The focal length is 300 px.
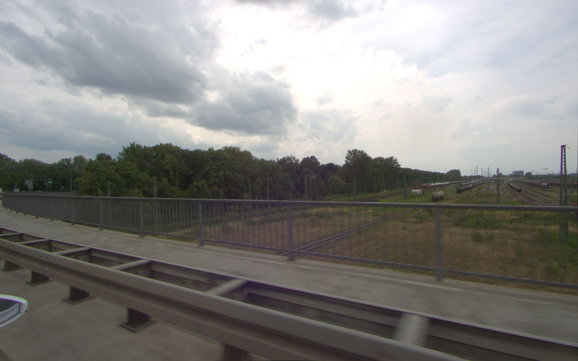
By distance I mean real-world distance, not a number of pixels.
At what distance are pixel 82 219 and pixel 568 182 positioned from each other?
58.1 meters

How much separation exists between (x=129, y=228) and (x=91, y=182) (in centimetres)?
8108

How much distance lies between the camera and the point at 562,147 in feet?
142

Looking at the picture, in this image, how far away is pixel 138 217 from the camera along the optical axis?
7.90 metres

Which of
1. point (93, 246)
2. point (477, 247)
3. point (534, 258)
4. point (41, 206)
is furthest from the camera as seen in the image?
point (477, 247)

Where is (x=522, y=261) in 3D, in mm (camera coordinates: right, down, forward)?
(27569, 8646, 34982)

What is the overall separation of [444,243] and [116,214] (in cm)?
4759

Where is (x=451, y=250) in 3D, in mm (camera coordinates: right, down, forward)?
(22374, 8626, 40884)

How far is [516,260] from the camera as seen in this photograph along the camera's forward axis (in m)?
35.8

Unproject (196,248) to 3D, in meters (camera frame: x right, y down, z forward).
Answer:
(-14.02, 9.15, 44.60)

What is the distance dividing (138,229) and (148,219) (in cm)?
55

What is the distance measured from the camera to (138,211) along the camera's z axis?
7.93m

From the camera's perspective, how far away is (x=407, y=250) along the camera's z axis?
41697 mm

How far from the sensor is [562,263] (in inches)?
1253

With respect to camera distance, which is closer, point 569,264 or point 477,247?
point 569,264

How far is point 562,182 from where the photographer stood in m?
43.5

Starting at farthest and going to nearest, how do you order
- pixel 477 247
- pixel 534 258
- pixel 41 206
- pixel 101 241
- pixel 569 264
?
pixel 477 247
pixel 534 258
pixel 569 264
pixel 41 206
pixel 101 241

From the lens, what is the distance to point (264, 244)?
156ft

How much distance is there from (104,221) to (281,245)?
38.3m

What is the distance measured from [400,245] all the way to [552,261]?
17953 mm

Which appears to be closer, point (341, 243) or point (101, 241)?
point (101, 241)

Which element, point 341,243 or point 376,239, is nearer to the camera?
point 341,243

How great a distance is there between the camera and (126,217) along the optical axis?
813 cm
